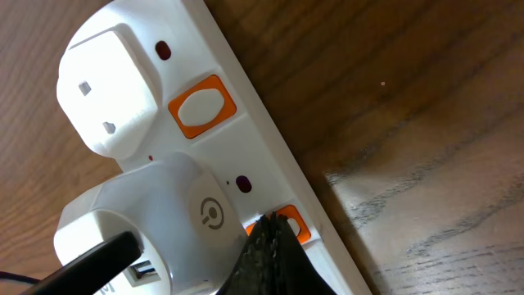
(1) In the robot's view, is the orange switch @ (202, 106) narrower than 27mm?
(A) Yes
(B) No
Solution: (A)
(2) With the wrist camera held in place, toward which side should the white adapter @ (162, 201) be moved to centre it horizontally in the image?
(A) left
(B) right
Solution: (B)
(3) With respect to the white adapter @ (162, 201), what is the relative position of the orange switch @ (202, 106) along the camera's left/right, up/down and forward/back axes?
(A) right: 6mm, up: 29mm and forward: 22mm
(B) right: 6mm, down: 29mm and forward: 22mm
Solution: (A)
